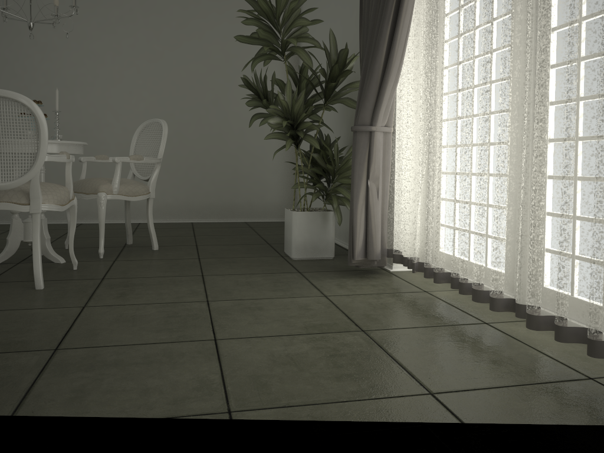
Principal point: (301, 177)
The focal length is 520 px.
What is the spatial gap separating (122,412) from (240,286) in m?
1.52

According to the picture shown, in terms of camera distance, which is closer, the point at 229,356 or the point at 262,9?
the point at 229,356

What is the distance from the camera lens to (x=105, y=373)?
1721 mm

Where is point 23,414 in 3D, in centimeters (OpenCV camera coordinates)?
(-76, 65, 143)

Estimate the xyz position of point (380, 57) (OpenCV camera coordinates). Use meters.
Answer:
(0.45, -0.68, 2.97)

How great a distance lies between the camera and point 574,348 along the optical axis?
79.6 inches

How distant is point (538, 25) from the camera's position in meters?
1.94

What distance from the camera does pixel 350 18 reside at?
14.5 ft

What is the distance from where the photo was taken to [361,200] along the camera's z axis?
127 inches

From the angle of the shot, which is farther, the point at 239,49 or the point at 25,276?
the point at 239,49

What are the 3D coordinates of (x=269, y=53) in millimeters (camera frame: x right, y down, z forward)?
(-229, -879, 3712)

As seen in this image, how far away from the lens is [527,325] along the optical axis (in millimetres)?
1959

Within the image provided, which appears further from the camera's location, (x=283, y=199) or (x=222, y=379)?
(x=283, y=199)

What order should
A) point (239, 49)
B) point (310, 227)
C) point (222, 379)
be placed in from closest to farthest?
1. point (222, 379)
2. point (310, 227)
3. point (239, 49)

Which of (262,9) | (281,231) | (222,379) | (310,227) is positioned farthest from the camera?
(281,231)

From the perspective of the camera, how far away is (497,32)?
7.37 feet

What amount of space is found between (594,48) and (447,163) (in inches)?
39.3

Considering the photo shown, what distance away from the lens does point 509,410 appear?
150 centimetres

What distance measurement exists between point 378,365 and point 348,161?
6.57 feet

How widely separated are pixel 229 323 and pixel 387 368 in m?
0.78

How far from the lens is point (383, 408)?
59.1 inches

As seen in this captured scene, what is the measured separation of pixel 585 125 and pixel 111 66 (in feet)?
17.2

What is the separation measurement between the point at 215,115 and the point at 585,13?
15.8ft
